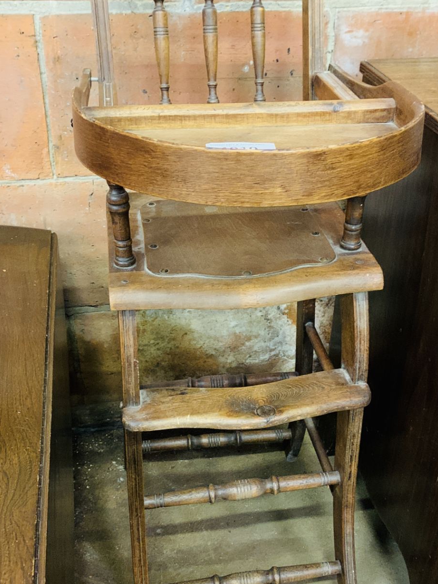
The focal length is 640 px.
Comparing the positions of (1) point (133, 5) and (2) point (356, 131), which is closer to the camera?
(2) point (356, 131)

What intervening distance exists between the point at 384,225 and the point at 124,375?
0.63m

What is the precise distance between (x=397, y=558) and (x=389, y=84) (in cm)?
99

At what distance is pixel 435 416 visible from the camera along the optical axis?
3.36 feet

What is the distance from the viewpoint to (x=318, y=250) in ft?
3.09

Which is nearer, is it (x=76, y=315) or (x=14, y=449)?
(x=14, y=449)

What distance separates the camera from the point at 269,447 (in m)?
1.62

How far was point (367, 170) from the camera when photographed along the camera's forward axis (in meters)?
0.72

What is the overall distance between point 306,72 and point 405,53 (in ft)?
1.15

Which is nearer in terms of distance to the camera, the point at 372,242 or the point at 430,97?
the point at 430,97

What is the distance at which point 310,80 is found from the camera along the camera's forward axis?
1.13m

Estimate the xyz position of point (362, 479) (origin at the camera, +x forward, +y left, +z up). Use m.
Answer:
(1.54, -0.35, -0.46)

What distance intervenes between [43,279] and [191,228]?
35 cm

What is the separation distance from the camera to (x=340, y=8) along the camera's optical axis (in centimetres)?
130

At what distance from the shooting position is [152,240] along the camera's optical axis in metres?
0.97

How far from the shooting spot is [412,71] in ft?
3.94

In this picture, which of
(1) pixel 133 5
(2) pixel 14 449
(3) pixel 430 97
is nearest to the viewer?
(2) pixel 14 449

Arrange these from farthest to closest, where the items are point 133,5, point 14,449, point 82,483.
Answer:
point 82,483 > point 133,5 > point 14,449

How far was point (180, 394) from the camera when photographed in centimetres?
94

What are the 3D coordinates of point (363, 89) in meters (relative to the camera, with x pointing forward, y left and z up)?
(0.99, -0.22, 0.31)

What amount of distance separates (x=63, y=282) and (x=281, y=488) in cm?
73

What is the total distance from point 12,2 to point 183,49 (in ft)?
1.07

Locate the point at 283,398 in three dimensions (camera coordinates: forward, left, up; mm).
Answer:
(935, -95, -157)
